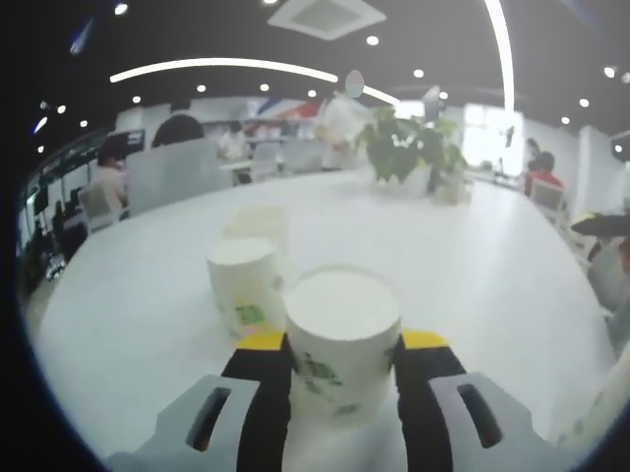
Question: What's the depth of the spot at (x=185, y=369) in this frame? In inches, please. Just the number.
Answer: 4.5

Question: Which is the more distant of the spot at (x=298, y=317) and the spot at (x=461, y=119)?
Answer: spot at (x=461, y=119)

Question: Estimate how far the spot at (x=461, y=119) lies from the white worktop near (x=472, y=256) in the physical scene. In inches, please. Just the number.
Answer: 217.7

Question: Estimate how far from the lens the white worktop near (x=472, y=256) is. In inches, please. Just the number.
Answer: 11.5

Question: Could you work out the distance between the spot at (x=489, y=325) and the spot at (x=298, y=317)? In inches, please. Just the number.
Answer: 7.8

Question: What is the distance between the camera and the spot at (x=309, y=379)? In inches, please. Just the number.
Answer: 3.2

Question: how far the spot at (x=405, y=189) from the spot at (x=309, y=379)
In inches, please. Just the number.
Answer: 26.6

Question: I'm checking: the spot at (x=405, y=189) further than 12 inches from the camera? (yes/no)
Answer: yes

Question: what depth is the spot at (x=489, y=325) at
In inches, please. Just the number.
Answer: 6.3

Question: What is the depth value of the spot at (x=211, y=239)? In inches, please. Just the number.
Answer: 13.4

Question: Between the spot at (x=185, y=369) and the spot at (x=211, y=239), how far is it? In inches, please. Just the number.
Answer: 10.8

